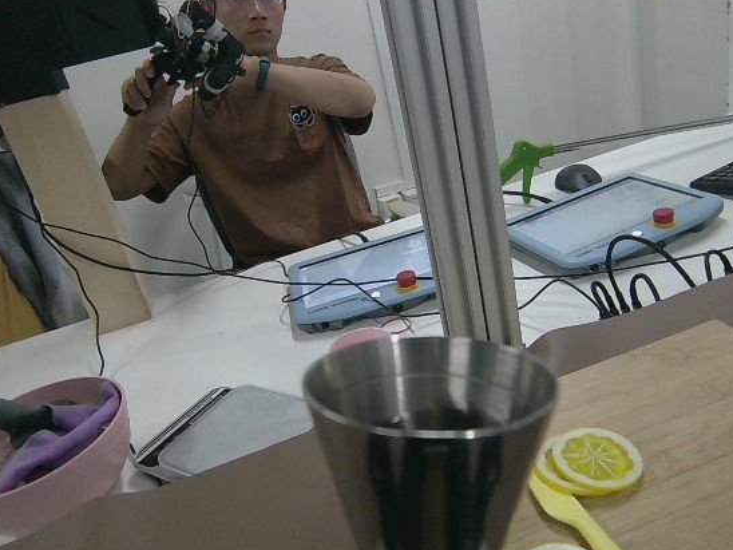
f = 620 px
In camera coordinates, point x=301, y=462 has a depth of 20.3 inches.
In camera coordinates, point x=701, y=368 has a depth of 19.0 inches.
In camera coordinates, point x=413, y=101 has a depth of 17.4 inches.
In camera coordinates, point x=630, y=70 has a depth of 92.1 inches.
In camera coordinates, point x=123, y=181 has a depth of 49.7 inches.
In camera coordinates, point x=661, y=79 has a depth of 89.4 inches.
